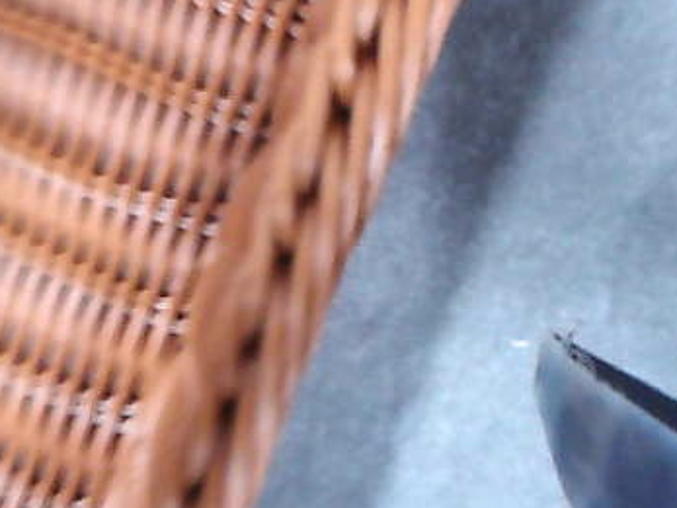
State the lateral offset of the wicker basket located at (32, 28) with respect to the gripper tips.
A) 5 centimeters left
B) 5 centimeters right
A
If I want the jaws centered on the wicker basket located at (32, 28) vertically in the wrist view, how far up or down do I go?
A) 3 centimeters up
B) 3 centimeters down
A
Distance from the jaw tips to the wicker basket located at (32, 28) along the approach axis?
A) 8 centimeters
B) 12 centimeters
A
